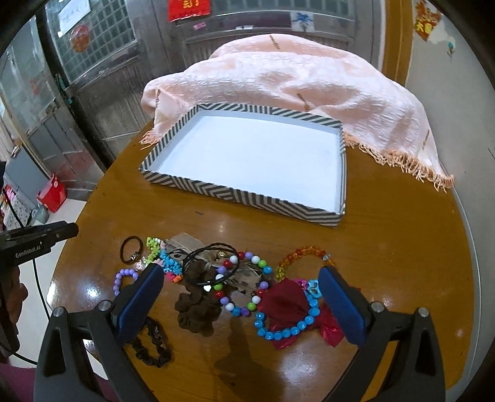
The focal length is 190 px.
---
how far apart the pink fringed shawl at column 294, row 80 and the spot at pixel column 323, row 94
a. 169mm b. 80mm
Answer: b
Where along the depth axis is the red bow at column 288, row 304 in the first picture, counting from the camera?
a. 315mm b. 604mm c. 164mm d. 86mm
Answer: c
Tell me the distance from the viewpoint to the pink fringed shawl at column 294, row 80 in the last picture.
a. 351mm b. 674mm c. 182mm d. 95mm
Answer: a
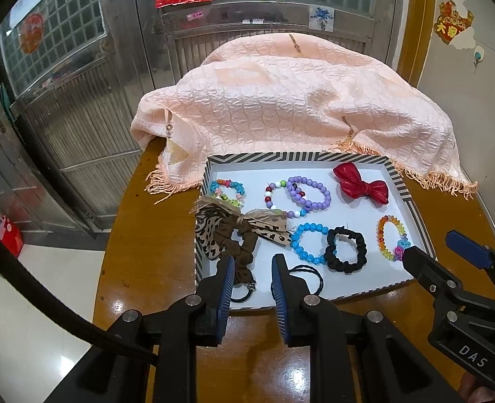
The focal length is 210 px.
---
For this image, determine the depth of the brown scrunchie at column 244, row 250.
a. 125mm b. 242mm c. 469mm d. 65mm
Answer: b
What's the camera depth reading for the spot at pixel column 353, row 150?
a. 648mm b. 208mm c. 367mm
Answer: c
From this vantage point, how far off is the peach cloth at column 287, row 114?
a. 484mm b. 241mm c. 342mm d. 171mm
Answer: c
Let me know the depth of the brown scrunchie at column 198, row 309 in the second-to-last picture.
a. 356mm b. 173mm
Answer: b
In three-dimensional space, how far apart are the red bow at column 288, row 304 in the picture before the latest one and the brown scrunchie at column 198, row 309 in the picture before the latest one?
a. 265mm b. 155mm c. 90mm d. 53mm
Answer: c
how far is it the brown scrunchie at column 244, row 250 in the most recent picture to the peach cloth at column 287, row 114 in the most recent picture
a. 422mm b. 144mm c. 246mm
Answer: c
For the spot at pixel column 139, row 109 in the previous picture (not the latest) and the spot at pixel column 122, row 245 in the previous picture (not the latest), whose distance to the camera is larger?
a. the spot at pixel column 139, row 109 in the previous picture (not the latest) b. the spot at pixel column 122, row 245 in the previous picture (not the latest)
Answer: a
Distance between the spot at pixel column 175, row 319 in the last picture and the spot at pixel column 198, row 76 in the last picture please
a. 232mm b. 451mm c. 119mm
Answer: b
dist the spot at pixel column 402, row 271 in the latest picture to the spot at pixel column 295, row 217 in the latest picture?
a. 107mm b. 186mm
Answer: b
